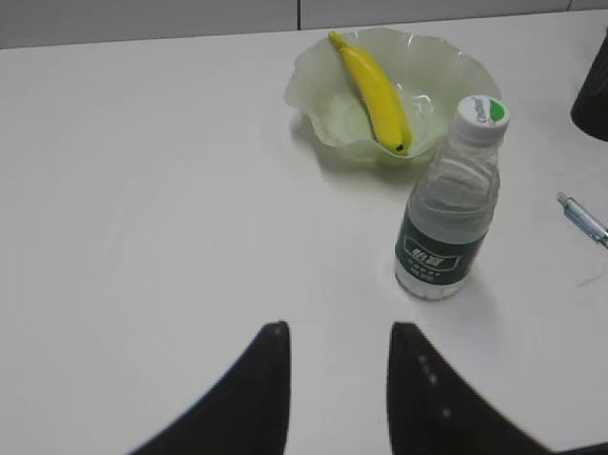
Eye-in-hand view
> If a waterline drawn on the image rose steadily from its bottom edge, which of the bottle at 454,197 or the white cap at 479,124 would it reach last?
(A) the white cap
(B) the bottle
A
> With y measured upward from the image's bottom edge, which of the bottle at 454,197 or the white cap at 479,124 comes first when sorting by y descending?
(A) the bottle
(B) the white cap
B
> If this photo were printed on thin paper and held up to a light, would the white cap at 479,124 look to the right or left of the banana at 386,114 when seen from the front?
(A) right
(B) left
A
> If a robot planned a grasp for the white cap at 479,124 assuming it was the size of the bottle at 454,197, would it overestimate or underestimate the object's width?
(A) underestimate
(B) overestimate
B
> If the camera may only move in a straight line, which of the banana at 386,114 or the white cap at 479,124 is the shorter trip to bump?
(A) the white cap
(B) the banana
A
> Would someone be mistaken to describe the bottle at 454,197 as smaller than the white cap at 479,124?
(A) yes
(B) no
A
